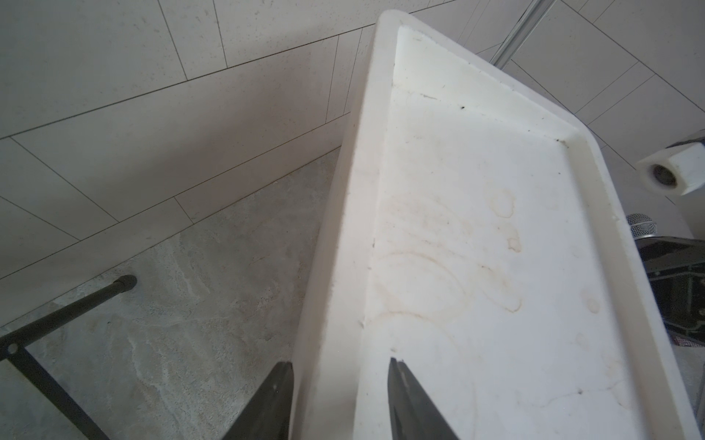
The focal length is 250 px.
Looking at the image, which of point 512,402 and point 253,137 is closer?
point 512,402

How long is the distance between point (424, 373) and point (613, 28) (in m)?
0.755

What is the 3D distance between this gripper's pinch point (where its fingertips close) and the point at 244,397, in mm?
267

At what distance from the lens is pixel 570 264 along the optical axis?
15.6cm

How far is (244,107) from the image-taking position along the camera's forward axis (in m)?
0.269

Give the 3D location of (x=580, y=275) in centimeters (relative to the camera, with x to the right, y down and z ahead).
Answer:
(15.0, 2.6, 15.5)

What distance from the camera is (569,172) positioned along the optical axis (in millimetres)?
189

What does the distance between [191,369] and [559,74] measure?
89.0cm

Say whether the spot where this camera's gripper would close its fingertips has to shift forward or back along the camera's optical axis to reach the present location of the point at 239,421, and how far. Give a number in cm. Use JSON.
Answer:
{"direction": "back", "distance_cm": 3.1}

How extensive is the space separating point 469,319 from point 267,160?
0.319 meters

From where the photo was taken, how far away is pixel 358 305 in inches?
3.25

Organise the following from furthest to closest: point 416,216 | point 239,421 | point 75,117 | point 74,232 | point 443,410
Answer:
point 74,232, point 75,117, point 416,216, point 443,410, point 239,421

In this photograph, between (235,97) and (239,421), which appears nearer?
(239,421)

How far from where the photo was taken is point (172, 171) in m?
0.268

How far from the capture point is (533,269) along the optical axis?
5.84 inches

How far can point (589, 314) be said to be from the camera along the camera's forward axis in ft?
0.477

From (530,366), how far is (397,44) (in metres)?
0.192

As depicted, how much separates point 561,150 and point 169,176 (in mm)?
374

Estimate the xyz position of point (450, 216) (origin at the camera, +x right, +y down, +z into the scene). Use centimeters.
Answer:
(6.6, -0.8, 15.0)

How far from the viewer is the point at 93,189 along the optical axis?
0.228 m

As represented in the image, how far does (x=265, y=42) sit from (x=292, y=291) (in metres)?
0.273

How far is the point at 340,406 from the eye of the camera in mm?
70

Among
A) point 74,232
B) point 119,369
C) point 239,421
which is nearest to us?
point 239,421

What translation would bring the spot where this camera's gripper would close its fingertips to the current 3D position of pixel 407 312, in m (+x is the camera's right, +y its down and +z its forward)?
(0.032, -0.013, 0.026)

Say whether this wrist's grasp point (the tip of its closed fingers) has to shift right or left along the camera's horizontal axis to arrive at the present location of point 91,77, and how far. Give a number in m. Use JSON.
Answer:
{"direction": "left", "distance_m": 0.174}

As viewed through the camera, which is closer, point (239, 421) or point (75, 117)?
point (239, 421)

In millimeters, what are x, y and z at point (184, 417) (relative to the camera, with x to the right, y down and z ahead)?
(-177, 196, 276)
